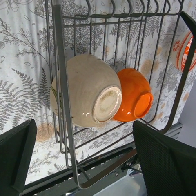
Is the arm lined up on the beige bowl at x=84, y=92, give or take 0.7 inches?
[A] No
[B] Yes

[A]

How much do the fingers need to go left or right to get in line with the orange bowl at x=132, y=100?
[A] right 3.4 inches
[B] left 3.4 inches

[A]

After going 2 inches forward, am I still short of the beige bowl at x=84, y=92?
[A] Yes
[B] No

[A]

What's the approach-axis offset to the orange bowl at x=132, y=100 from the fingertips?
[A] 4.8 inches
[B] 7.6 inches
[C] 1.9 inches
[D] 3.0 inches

[A]

